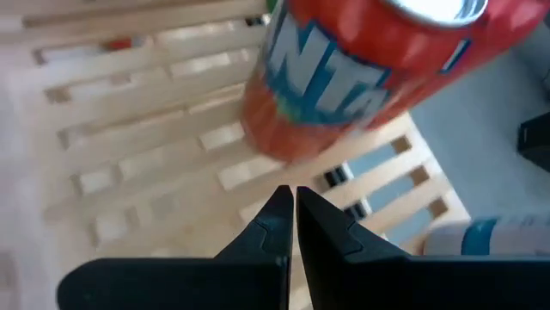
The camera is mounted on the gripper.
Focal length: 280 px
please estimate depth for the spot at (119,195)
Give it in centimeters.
Roughly 15 centimeters.
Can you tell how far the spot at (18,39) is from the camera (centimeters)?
Approximately 16 centimeters.
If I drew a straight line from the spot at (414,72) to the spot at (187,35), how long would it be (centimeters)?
Best guess: 16 centimeters.
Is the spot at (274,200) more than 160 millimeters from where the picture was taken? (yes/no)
no
